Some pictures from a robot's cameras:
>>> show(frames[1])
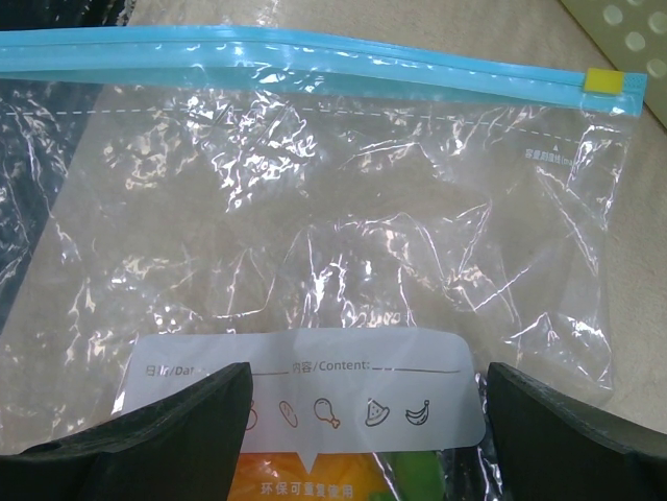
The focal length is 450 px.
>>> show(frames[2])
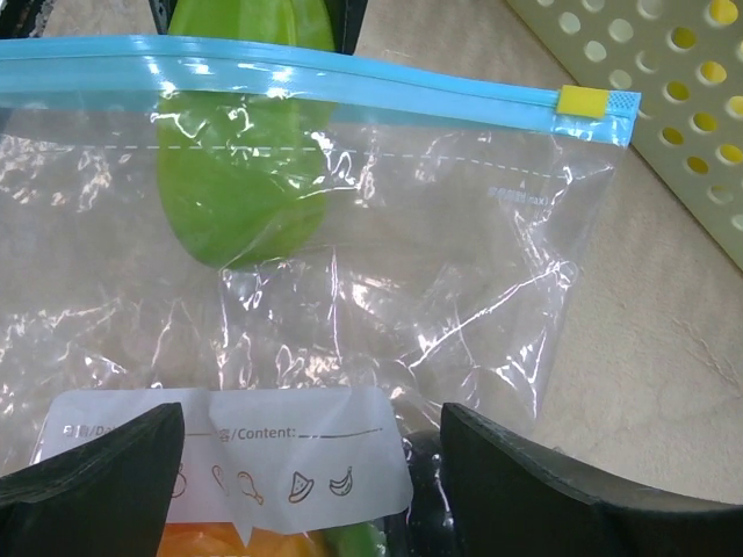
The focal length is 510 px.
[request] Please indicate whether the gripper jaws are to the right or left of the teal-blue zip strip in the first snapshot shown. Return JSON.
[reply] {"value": "right"}
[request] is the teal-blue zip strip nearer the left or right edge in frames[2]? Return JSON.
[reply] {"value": "left"}
